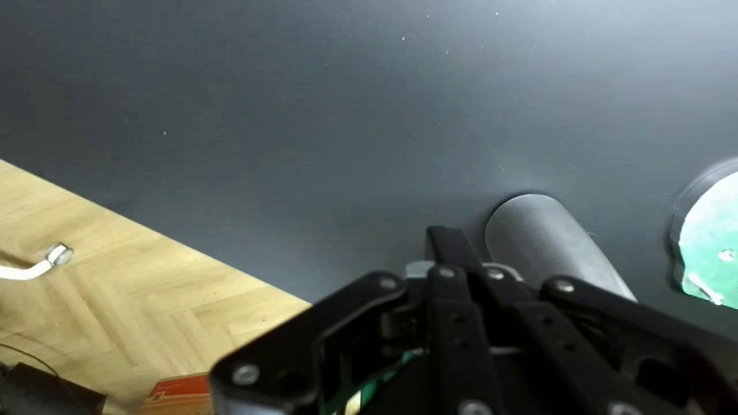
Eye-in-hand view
Say which is nearer to the lens: the point at (25,214) or the point at (695,79).

point at (695,79)

Please report the distance between the lens and the point at (528,153). Measure in cm. Just the number.

45.5

Determine the distance from the point at (528,153) to the point at (47,21). Measure in cm. Just the number.

51.8

From this vantage point, how far off is the point at (394,61), in cm? Just the number.

42.7

Based on this photo, what's the distance between the point at (25,214) and the point at (695,79), in cm? Just the number.

175.3

Let me know how far beyond the point at (672,322) the point at (47,21) sits along the viewing direction. Measure in cm. Just the number.

32.8

What distance is the point at (255,312) from the camera at, in cm? Just the number.

148.3

